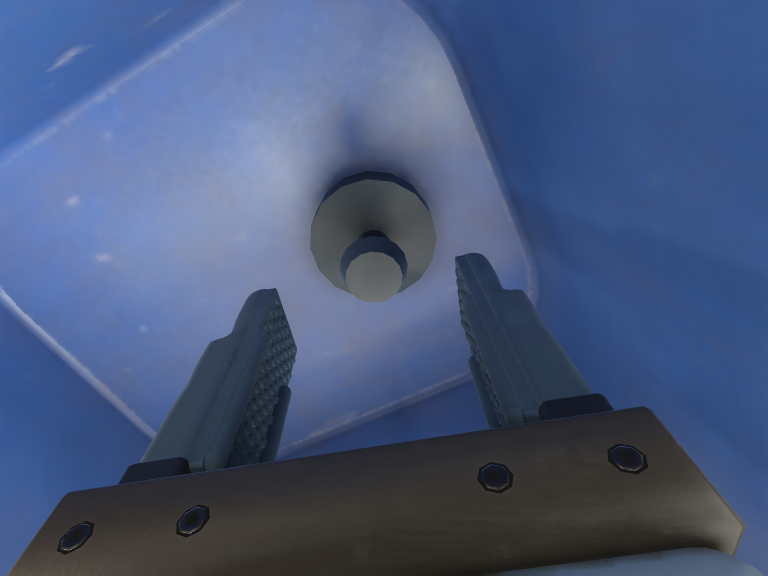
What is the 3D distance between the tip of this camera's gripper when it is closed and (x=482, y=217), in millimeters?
102

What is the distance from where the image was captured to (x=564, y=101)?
0.422ft

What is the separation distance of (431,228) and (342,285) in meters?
0.06

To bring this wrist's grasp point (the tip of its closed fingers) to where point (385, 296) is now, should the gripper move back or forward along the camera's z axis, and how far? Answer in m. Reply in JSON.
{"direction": "forward", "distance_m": 0.027}

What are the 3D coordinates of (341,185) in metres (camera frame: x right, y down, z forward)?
(-0.020, -0.049, 0.200)

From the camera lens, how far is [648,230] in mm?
123

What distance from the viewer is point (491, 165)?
21.2cm

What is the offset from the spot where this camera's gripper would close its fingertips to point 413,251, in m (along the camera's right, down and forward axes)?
(0.019, -0.025, 0.057)

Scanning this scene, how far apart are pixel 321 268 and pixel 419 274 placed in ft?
0.17

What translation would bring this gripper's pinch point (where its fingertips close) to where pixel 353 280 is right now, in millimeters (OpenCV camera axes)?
(-8, -9, 23)

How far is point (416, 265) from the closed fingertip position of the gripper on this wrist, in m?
0.07

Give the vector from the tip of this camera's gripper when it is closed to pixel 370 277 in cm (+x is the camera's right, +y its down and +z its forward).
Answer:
(-0.1, -1.1, 2.2)

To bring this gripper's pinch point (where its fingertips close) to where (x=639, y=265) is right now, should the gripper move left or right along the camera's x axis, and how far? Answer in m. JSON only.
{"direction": "right", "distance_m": 0.088}

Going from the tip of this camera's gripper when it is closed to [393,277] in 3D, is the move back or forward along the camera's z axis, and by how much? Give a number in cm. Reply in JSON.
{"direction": "forward", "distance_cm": 2.2}

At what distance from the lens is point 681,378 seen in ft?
0.49

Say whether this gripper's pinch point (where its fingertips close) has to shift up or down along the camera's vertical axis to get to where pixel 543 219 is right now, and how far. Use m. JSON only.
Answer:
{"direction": "up", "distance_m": 0.038}

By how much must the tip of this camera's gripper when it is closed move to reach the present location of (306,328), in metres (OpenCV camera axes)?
(-0.043, 0.018, 0.102)

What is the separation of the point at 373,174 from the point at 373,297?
0.07 metres

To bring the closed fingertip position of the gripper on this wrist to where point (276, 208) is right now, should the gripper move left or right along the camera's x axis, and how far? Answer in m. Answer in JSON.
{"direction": "left", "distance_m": 0.052}

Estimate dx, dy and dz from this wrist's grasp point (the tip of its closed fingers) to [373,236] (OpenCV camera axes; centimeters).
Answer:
(0.0, -2.8, 2.4)
